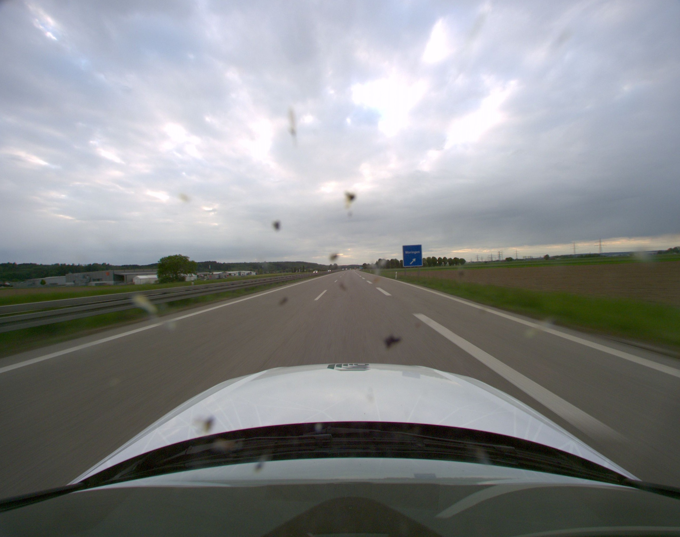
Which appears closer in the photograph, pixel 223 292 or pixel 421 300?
pixel 421 300

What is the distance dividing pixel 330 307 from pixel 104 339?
655 centimetres

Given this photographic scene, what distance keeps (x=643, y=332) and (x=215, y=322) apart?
34.1ft

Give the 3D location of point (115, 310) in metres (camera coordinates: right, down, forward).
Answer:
(-6.90, 1.29, 7.66)

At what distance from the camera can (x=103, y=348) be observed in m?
5.21

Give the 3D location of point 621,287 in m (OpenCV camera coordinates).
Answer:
(25.38, 1.83, 23.33)

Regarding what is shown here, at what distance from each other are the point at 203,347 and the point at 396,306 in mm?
7056

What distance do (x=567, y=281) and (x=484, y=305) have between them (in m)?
29.9

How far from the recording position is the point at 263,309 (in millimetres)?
10119

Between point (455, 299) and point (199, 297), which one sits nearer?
point (455, 299)

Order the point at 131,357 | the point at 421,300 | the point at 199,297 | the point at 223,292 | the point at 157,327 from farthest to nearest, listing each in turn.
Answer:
1. the point at 223,292
2. the point at 199,297
3. the point at 421,300
4. the point at 157,327
5. the point at 131,357

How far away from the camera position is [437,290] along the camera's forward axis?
17381 mm

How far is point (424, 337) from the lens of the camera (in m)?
5.62

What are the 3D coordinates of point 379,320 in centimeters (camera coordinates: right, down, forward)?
(102, 154, 741)

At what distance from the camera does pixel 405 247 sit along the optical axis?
3698 centimetres

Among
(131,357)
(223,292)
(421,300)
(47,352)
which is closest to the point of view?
(131,357)

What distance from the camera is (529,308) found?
8.56m

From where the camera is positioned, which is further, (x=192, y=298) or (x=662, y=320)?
(x=192, y=298)

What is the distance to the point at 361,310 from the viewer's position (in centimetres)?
936

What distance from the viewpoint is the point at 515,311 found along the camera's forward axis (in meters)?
8.71

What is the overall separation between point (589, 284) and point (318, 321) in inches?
1303

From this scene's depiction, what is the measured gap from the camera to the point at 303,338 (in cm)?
563

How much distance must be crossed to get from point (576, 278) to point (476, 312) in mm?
36938
